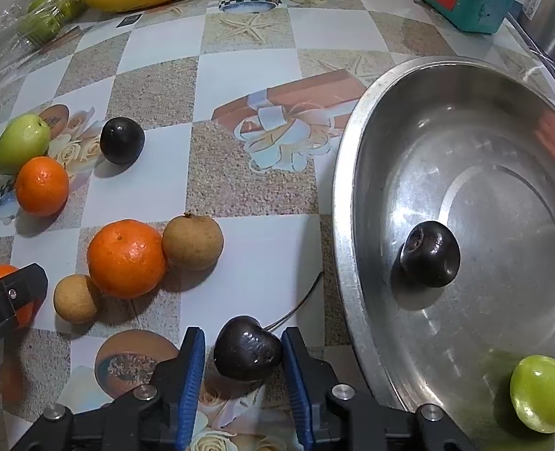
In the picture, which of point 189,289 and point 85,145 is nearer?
point 189,289

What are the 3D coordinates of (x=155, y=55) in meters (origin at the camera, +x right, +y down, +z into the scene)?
(-0.087, -0.134, 0.191)

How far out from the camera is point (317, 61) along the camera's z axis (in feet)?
0.593

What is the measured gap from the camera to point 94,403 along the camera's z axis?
11.5cm

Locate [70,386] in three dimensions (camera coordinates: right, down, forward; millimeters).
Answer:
(-112, 87, 118)

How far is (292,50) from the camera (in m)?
0.185

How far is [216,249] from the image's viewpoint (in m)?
0.126

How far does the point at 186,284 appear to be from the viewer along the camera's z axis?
0.137m

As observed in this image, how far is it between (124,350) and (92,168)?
114mm

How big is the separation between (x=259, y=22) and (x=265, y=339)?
0.730ft

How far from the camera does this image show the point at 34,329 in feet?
0.424

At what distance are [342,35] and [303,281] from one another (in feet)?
0.597

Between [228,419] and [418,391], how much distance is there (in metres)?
0.088

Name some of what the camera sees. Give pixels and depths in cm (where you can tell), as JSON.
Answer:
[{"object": "dark cherry", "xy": [249, 348], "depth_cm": 10.8}, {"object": "green fruit", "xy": [542, 393]}, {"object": "steel bowl", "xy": [344, 215], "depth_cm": 11.1}, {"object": "dark fruit", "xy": [122, 140], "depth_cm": 14.5}]

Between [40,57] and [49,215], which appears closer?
[49,215]

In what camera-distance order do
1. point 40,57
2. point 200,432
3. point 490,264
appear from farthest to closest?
1. point 40,57
2. point 490,264
3. point 200,432

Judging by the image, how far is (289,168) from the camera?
6.10 inches

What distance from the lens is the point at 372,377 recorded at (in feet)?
0.299
